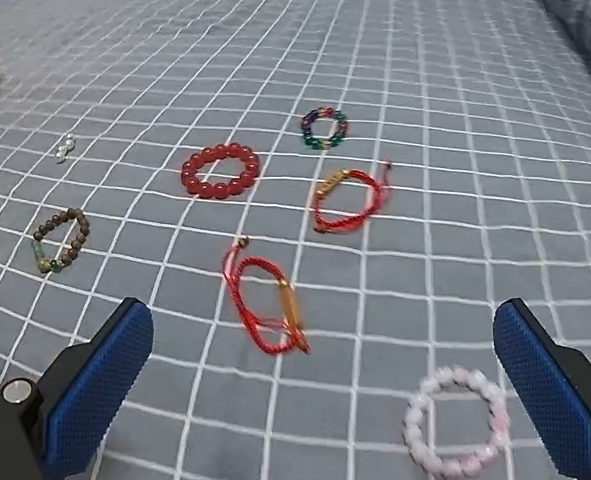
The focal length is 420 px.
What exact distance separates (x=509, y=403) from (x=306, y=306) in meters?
0.153

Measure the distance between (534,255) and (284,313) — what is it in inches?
8.07

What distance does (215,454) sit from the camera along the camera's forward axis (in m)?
0.222

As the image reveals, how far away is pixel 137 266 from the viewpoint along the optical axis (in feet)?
1.007

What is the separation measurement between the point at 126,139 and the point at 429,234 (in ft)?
1.047

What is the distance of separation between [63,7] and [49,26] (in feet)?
0.352

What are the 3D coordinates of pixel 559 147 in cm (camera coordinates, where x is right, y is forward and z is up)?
(29.7, 39.9, 9.7)

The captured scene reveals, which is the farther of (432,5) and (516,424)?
(432,5)

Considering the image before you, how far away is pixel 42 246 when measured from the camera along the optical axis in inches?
12.55

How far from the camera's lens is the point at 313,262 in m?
0.311

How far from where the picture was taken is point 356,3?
700 millimetres

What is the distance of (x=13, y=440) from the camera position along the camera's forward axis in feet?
0.187

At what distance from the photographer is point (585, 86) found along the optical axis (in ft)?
1.720

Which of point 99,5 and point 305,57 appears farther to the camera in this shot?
point 99,5

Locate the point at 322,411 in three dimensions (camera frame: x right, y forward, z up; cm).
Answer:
(1.5, 24.2, -10.5)

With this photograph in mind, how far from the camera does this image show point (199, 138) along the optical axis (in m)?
0.418

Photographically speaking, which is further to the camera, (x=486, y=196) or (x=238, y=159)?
(x=238, y=159)

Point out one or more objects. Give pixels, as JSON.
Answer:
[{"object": "pink bead bracelet", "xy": [456, 422]}]
